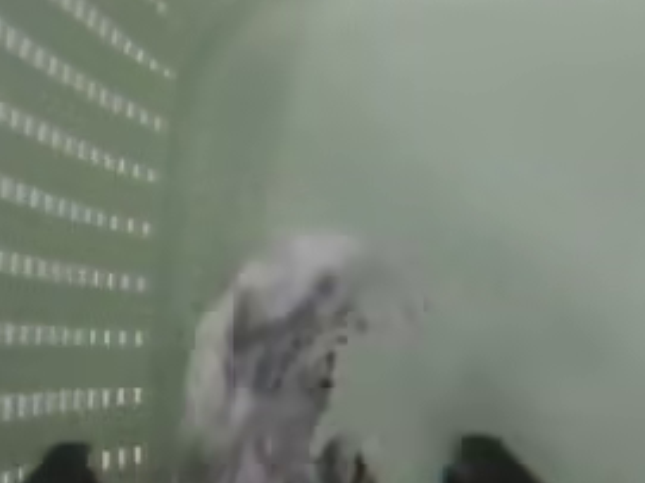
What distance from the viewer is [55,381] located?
187mm

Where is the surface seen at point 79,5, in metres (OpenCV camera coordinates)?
(-0.039, -0.038, 0.187)

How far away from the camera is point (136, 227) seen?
0.707ft

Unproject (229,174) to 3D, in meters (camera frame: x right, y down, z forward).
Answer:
(-0.018, -0.013, 0.226)

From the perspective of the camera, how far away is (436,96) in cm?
22.5

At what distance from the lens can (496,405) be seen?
8.58 inches

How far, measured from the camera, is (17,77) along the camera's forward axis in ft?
0.569

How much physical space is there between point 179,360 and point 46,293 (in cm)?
4.1

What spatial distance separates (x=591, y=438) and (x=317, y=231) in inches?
2.48

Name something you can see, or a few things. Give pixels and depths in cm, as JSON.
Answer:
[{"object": "green basket", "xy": [22, 177], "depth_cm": 17.7}]

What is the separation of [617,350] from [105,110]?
0.103 m

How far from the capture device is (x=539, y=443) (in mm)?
217

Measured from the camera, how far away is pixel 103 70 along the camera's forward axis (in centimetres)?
20.0

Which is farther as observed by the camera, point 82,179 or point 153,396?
point 153,396

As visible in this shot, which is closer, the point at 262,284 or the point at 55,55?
the point at 55,55

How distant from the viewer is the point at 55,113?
186 mm

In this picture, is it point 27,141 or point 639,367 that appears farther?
point 639,367
